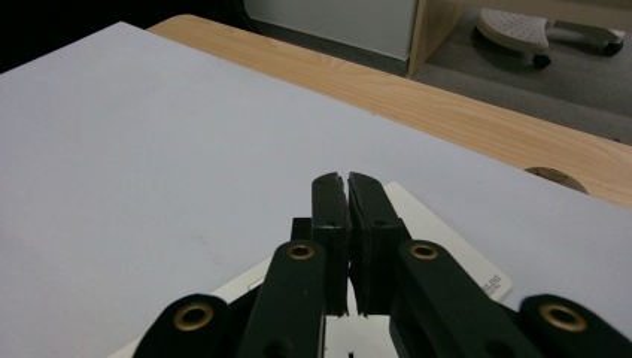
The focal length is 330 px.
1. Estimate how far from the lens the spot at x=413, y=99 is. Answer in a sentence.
That's 33.3cm.
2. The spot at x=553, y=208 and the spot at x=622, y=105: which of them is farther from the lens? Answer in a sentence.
The farther one is the spot at x=622, y=105.
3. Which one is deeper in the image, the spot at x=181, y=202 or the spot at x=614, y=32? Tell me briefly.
Farther: the spot at x=614, y=32
